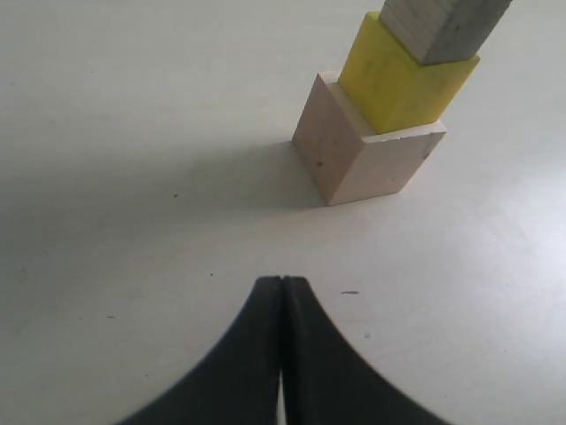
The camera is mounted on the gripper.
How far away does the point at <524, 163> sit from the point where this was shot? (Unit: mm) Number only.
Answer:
476
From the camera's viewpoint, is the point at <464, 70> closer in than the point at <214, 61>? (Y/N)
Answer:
Y
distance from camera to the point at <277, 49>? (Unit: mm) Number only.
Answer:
479
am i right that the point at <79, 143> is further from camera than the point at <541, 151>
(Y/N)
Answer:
N
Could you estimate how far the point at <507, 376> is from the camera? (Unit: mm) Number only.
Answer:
324
